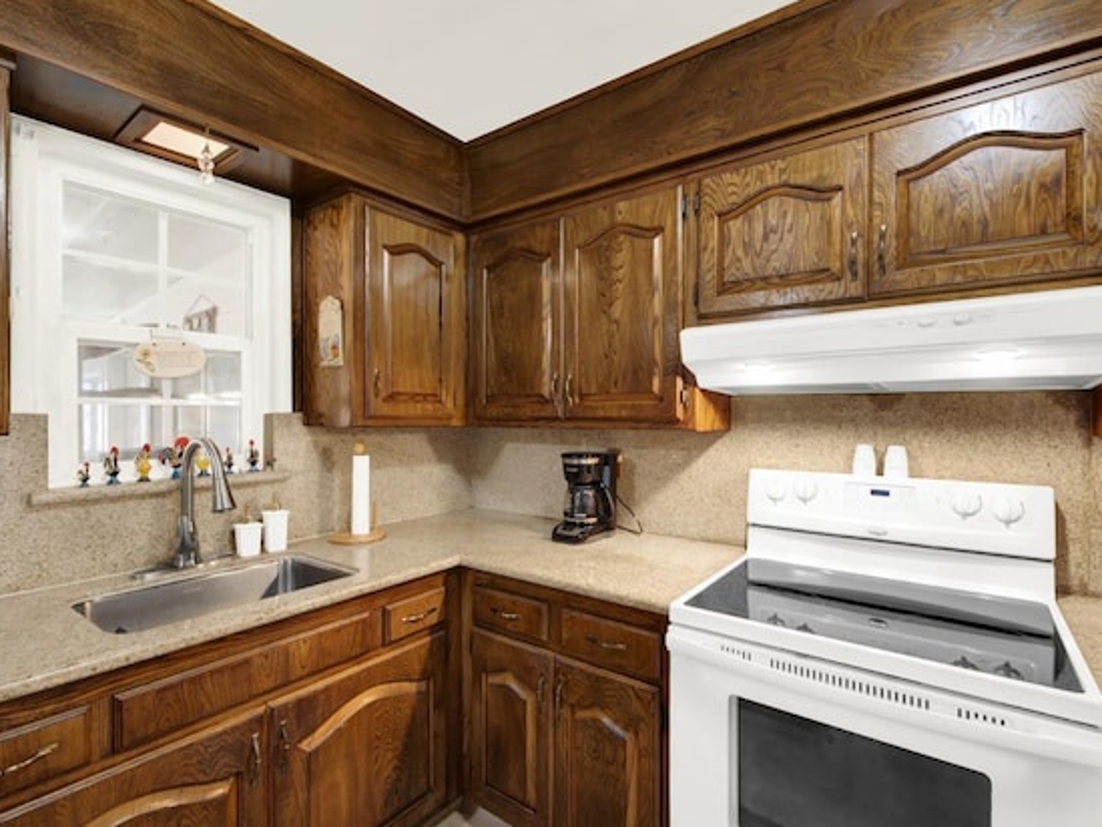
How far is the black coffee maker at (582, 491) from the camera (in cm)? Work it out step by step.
Edges: (591, 450), (582, 542)
Physical span: about 33.4 cm
Span in pixels = sqrt((591 - 582)^2 + (542 - 450)^2) = 92 px
Focal length: about 560 px
Distance = focal length * physical span / span in pixels = 560 * 33.4 / 92 = 203.3 cm
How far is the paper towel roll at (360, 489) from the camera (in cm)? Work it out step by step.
Edges: (361, 443), (360, 537)
Physical span: about 33.9 cm
Span in pixels = sqrt((361 - 360)^2 + (537 - 443)^2) = 94 px
Distance = focal length * physical span / span in pixels = 560 * 33.9 / 94 = 202.0 cm
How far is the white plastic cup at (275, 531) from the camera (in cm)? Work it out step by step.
Edges: (275, 508), (277, 552)
Physical span: about 14.7 cm
Span in pixels = sqrt((277 - 275)^2 + (552 - 508)^2) = 44 px
Distance = focal length * physical span / span in pixels = 560 * 14.7 / 44 = 187.1 cm
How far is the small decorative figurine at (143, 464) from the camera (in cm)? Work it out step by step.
Edges: (144, 443), (144, 482)
Physical span: about 11.7 cm
Span in pixels = 482 - 443 = 39 px
Distance = focal length * physical span / span in pixels = 560 * 11.7 / 39 = 168.0 cm
